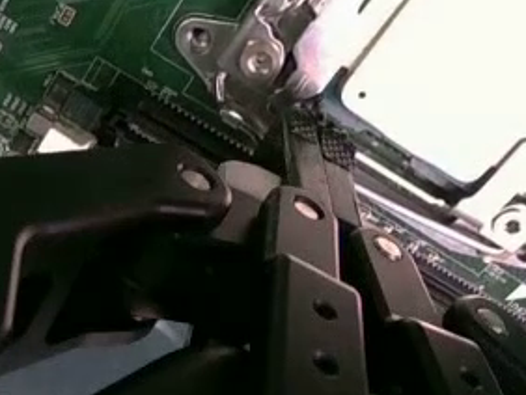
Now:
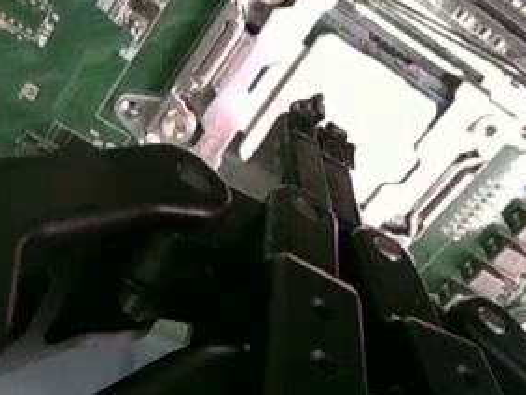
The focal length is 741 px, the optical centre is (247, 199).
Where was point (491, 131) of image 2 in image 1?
out of view
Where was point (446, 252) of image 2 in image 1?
out of view
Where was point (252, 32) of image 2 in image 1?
out of view
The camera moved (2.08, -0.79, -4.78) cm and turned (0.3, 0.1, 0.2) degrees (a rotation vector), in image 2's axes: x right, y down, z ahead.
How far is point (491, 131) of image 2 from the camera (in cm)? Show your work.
In image 1: out of view, so can't triangulate
Estimated depth ≈ 19.8 cm
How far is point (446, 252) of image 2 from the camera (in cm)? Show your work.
In image 1: out of view, so can't triangulate
Estimated depth ≈ 22.4 cm
